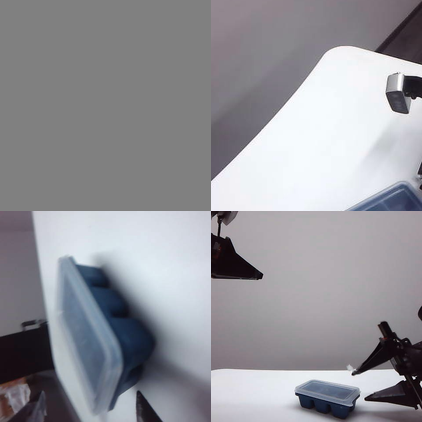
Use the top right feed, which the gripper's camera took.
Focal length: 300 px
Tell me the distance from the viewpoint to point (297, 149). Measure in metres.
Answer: About 0.451 metres
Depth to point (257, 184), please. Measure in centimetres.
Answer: About 41.3 centimetres
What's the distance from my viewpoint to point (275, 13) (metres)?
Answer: About 0.900 metres
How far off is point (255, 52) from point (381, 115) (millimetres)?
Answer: About 525 millimetres
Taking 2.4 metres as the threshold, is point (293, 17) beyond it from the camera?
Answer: No
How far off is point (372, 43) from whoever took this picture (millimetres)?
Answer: About 1550 millimetres
